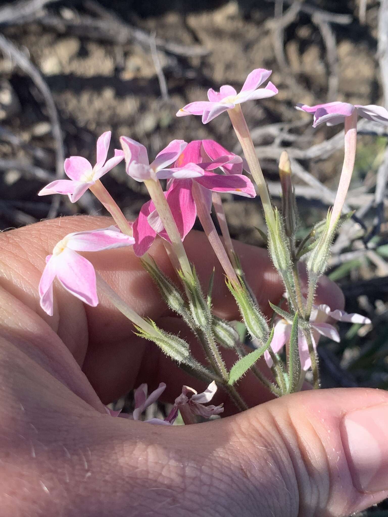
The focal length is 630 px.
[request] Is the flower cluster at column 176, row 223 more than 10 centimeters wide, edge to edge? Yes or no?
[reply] no
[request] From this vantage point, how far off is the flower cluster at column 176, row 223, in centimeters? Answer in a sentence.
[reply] The flower cluster at column 176, row 223 lies at roughly 11.7 centimeters from the camera.
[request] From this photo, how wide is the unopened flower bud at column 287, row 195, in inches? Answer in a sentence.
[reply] A grasp on the unopened flower bud at column 287, row 195 requires a jaw opening of about 0.1 inches.
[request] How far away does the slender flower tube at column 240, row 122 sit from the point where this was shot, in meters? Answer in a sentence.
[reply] The camera sees the slender flower tube at column 240, row 122 at a depth of 0.117 meters.
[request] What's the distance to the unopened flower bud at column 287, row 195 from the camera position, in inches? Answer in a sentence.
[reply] The unopened flower bud at column 287, row 195 has a depth from the camera of 4.8 inches.
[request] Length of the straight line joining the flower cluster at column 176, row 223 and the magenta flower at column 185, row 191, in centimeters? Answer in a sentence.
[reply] The distance separating the flower cluster at column 176, row 223 and the magenta flower at column 185, row 191 is roughly 0.6 centimeters.
